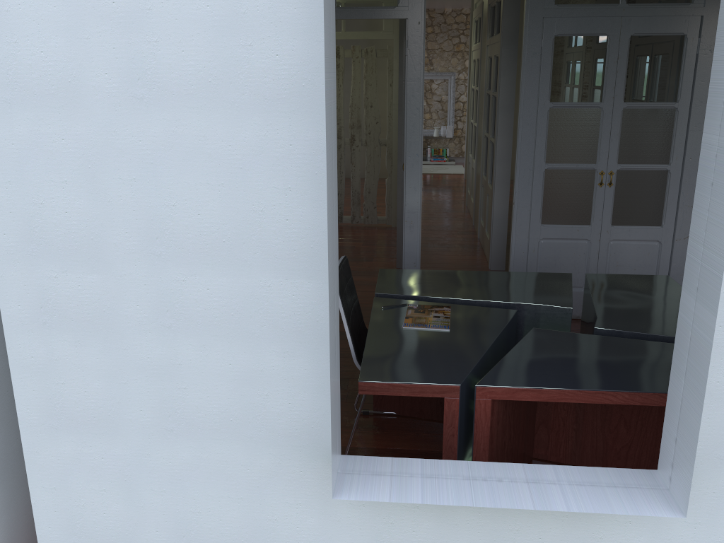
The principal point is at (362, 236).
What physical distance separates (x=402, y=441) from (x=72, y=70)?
234 centimetres

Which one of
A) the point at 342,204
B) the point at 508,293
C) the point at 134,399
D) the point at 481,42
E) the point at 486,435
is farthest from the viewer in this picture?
the point at 342,204

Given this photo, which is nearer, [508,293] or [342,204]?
[508,293]

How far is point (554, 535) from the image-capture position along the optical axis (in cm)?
195

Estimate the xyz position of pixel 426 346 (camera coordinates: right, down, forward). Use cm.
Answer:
(28, 48, 275)

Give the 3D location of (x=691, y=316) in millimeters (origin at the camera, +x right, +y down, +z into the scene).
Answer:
(870, 211, 1651)

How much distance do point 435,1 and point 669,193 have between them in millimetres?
7457

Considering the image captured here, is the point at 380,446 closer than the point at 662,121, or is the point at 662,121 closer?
the point at 380,446

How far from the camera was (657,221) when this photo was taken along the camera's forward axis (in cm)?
454

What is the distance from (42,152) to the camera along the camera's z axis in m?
1.77

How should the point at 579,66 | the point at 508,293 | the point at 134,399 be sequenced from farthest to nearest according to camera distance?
the point at 579,66 > the point at 508,293 > the point at 134,399

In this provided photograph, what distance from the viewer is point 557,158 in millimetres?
4487

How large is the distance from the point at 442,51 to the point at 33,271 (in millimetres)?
11452

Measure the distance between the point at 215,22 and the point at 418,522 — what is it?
1.60 m

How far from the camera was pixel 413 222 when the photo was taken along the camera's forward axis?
4.67 metres

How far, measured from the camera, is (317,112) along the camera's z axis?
5.50 ft

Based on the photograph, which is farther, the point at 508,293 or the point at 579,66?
the point at 579,66

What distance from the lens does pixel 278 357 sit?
6.14 feet

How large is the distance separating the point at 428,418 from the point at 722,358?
6.15 ft

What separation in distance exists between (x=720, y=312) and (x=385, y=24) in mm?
5929

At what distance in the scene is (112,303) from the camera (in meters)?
1.87

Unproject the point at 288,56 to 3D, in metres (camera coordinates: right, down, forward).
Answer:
(-0.19, -0.47, 1.65)

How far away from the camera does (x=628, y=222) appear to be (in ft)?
15.0
